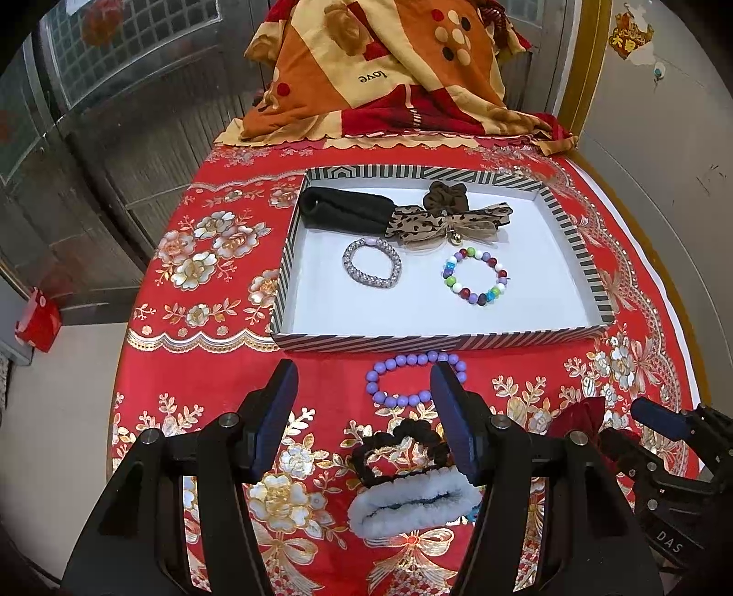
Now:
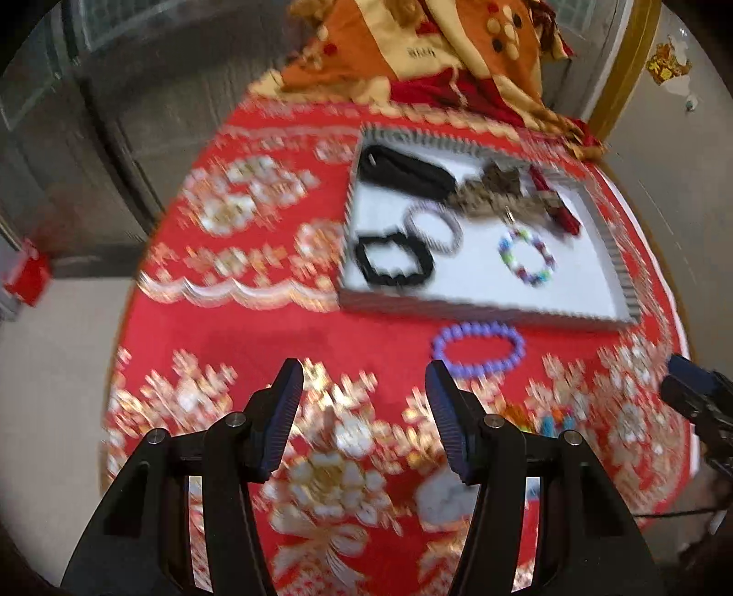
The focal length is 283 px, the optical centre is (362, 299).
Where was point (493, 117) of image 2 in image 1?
[450, 129]
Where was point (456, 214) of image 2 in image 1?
[397, 244]
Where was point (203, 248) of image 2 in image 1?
[175, 303]
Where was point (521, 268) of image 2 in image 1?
[464, 290]
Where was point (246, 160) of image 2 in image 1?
[210, 215]
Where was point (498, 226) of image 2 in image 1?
[444, 247]
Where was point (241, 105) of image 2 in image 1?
[207, 158]
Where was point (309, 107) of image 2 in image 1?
[267, 152]
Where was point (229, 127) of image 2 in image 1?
[196, 184]
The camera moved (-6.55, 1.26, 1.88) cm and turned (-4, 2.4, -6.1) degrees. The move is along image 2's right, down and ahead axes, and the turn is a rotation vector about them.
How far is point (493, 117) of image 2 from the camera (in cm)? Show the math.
Same point in image 1: (450, 129)
Lens distortion: too large to triangulate
Depth by eye ≈ 41.4 cm
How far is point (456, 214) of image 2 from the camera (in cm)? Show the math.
Same point in image 1: (397, 244)
Lens distortion: too large to triangulate
Depth by eye ≈ 27.7 cm
